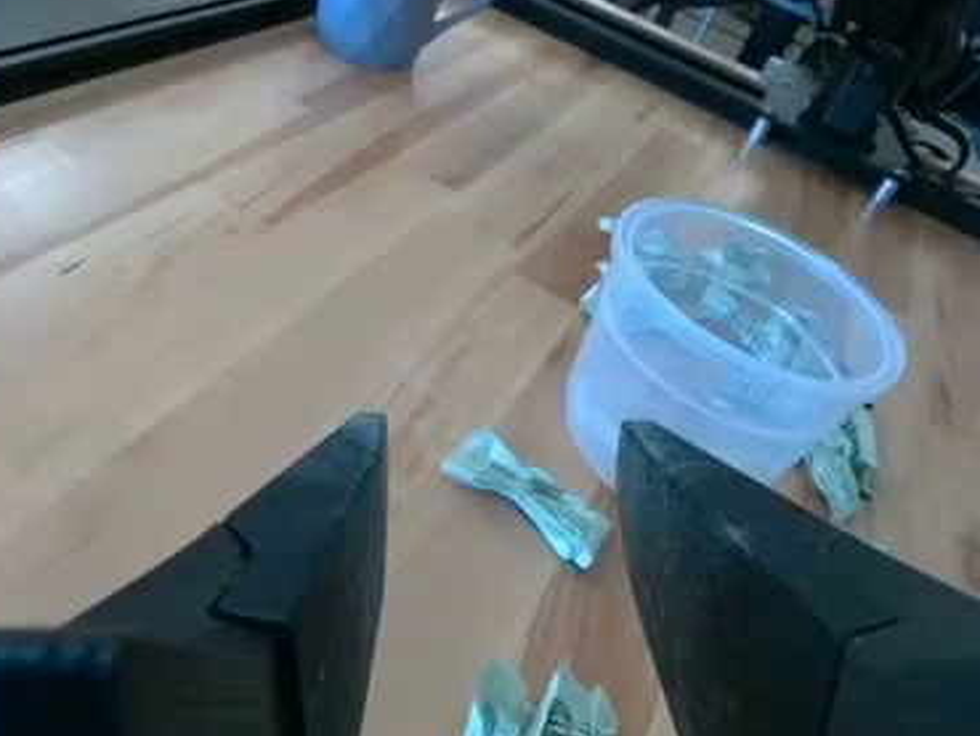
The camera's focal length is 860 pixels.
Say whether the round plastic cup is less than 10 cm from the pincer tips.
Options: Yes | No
No

